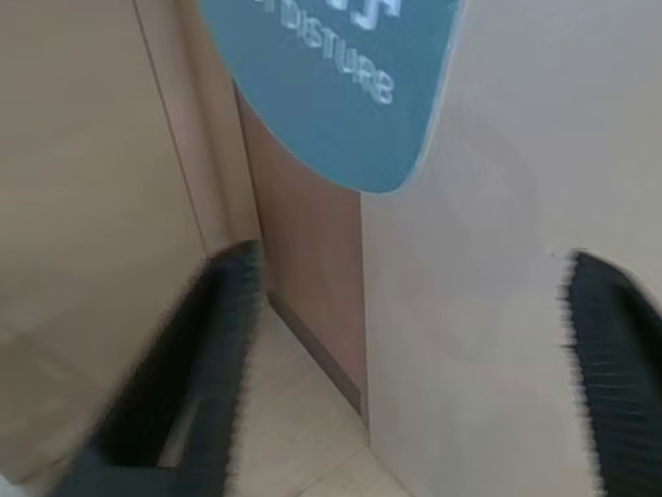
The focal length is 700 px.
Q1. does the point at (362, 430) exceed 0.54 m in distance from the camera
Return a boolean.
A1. true

